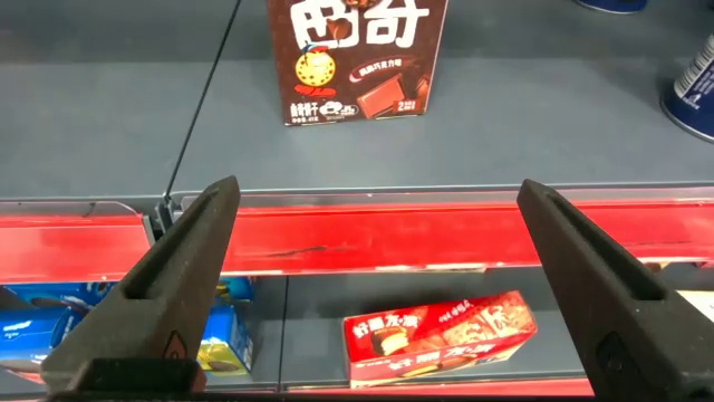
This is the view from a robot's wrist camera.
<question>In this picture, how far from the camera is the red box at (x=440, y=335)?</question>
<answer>Roughly 0.462 m from the viewpoint.</answer>
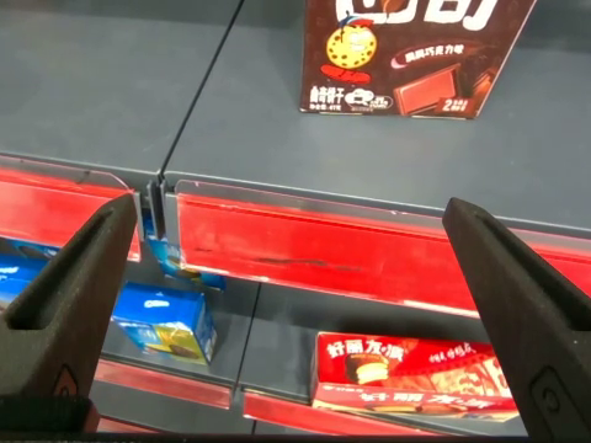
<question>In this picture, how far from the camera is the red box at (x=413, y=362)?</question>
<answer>Roughly 0.454 m from the viewpoint.</answer>
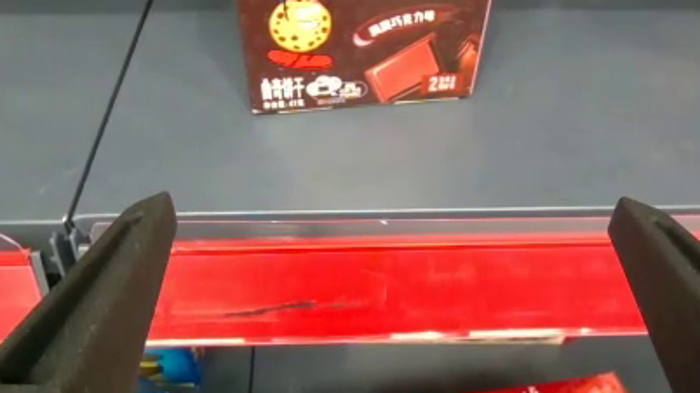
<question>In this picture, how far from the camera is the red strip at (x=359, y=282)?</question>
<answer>Roughly 0.210 m from the viewpoint.</answer>
